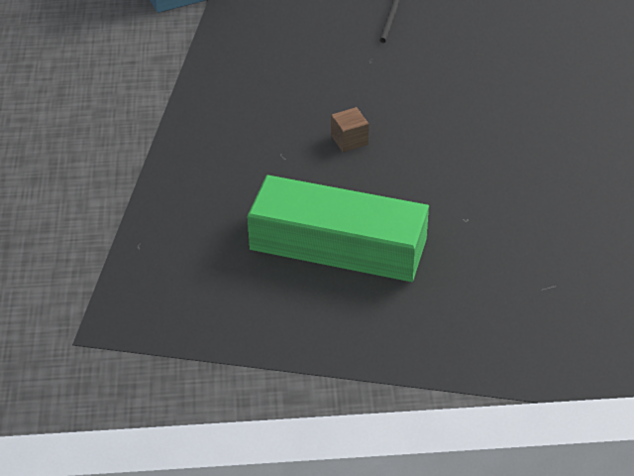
Query: I'm trying to figure out how much farther back the cube seen at (350,129) is than the point at (162,410). Any idea? In meters, please. Answer in a sentence.
Result: The cube seen at (350,129) is farther by 0.148 meters.
Query: How much distance lies between the cube seen at (350,129) and the point at (162,410), point to point? In meters, please. Tell me briefly.
Result: About 0.260 meters, straight-line.
Query: Distance from camera to the block seen at (338,227) minus distance to the point at (50,458): what is it? In meters, please. Tell me briefly.
Result: Close to 0.328 meters.
Query: what is distance of the point at (110,458) to the camera
In meters, please. Tell me briefly.
Result: Maybe 0.477 meters.
